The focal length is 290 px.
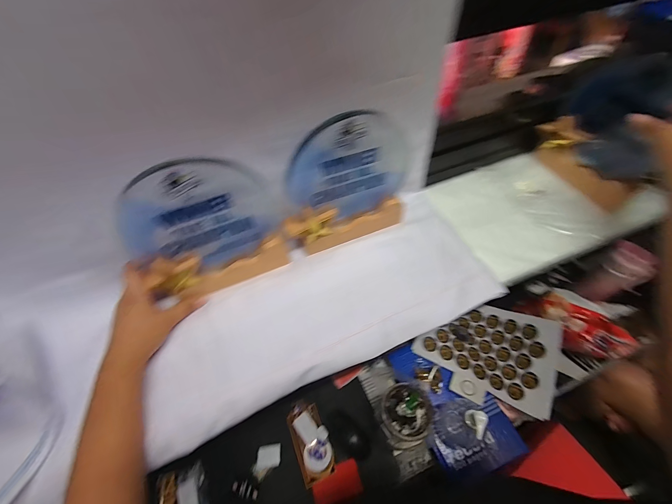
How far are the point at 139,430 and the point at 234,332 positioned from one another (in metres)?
0.136

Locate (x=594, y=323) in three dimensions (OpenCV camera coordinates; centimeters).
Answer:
(58.5, 16.3, 65.4)

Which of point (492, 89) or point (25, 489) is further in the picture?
point (492, 89)

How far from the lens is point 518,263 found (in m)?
0.436

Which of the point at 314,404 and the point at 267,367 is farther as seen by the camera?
the point at 314,404

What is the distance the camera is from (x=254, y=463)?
2.077ft

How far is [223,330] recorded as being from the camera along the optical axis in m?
0.376

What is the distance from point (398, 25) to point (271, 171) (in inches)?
8.60

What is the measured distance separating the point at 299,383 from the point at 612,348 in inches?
28.30

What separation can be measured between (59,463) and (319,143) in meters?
0.466

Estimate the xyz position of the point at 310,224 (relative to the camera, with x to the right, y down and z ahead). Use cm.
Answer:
(-3.6, -4.0, 41.3)

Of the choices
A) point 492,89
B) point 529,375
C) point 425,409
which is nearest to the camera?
point 425,409

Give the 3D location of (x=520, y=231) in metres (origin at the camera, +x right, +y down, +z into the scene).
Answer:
(0.302, -0.033, 0.474)

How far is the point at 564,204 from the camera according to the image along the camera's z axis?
19.40 inches

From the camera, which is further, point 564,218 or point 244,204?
point 564,218

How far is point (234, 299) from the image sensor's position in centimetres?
39.9

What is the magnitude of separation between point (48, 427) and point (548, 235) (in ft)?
2.325

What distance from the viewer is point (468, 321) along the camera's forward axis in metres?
0.770

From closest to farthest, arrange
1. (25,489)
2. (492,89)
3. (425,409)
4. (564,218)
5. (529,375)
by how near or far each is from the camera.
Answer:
1. (25,489)
2. (564,218)
3. (425,409)
4. (529,375)
5. (492,89)

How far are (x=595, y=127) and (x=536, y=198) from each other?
161 mm

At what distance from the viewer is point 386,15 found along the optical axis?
0.320 m

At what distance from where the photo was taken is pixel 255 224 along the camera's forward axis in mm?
396

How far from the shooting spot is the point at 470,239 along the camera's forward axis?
0.458 meters
